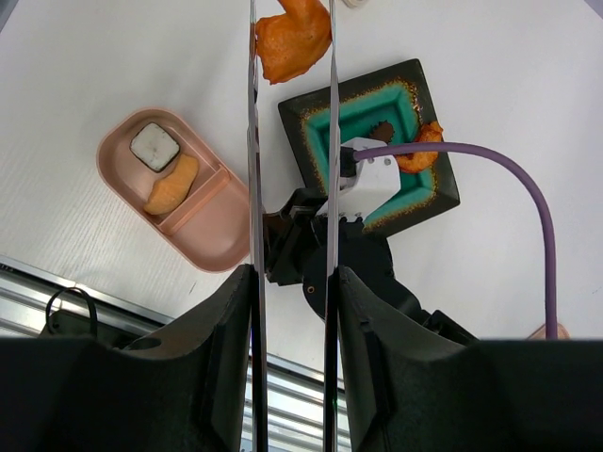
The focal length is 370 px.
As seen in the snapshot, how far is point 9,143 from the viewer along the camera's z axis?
1.219ft

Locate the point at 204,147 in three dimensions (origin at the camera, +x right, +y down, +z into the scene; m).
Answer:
(-0.108, -0.091, 0.404)

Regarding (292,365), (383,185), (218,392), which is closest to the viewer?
(218,392)

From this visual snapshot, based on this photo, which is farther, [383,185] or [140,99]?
[140,99]

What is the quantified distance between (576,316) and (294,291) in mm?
523

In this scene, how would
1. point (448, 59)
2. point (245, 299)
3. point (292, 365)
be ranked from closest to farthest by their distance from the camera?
point (245, 299) < point (292, 365) < point (448, 59)

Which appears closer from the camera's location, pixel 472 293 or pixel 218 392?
pixel 218 392

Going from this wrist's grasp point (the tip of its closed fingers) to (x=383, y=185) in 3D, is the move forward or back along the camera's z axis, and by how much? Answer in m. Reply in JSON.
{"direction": "forward", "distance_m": 0.145}

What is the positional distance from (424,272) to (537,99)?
335 millimetres

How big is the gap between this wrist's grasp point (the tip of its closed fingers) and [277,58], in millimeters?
118

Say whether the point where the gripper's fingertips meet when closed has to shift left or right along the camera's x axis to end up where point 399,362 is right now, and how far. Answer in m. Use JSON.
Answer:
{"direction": "right", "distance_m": 0.017}

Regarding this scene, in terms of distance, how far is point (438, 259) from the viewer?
0.541 metres

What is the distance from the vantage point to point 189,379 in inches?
2.23

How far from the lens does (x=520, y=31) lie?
1.823 feet

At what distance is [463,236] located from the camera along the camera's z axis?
21.73 inches

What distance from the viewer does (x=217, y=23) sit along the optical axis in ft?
1.388

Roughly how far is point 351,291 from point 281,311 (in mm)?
371

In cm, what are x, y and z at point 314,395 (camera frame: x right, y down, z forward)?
(1.5, 22.5, 49.8)

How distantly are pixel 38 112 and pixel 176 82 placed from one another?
144mm

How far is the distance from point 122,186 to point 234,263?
14.9cm

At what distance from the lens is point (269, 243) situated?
1.222 ft

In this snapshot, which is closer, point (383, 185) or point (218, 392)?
point (218, 392)

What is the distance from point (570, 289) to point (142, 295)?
26.86 inches

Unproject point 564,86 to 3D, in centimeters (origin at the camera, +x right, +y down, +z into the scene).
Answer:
(42.6, -23.3, 59.1)

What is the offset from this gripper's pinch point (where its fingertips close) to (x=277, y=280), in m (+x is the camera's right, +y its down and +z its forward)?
(-0.022, 0.029, 0.199)

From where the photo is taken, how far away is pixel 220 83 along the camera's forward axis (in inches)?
16.90

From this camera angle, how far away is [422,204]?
50.4cm
